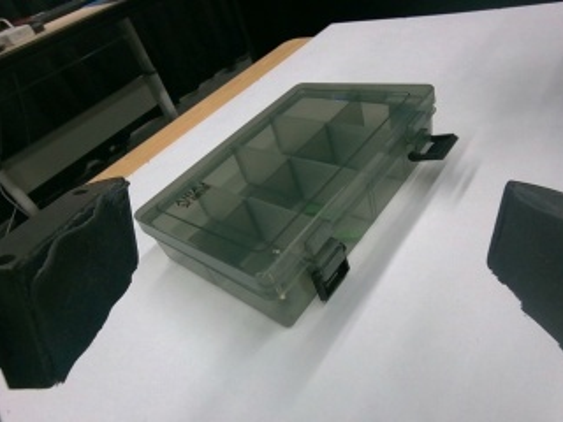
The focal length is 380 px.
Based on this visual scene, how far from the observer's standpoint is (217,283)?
0.255 m

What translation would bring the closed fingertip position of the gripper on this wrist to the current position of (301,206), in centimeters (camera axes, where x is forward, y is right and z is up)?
(18.0, 0.5, 0.5)

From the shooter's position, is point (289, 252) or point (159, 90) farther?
point (159, 90)

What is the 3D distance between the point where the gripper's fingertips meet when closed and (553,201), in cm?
5.7

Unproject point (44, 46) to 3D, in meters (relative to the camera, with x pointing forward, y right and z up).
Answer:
(1.038, -0.645, 0.449)

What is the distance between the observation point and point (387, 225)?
0.841 ft

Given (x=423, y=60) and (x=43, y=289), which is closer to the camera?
(x=43, y=289)

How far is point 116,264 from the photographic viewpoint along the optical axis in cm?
8.5

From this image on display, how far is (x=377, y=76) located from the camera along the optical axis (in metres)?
0.436

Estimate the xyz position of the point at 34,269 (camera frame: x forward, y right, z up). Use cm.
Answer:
(6.3, -4.1, -1.0)

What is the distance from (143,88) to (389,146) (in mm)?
1803

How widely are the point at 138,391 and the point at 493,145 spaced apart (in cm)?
29.6

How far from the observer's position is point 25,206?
4.802 feet

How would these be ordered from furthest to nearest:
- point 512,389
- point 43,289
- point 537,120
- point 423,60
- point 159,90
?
point 159,90, point 423,60, point 537,120, point 512,389, point 43,289

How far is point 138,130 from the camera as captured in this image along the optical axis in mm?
2220

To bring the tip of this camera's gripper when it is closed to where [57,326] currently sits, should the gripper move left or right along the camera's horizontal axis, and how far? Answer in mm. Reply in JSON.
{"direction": "left", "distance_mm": 51}

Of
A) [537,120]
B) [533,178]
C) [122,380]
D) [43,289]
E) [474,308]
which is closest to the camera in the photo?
[43,289]

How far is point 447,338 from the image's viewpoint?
18.8cm

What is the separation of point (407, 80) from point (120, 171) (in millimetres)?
357

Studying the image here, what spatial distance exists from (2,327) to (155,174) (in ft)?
1.174

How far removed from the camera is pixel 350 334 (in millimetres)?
204

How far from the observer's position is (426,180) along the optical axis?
0.921 feet

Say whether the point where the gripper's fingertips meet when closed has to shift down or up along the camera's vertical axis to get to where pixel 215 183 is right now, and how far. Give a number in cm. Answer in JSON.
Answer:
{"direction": "up", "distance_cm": 2.4}

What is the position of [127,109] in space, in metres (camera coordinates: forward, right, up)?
(1.776, -0.715, 0.471)

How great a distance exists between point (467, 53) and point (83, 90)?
69.10 inches

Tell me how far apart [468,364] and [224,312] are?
0.458 feet

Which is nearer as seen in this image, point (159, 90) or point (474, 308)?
point (474, 308)
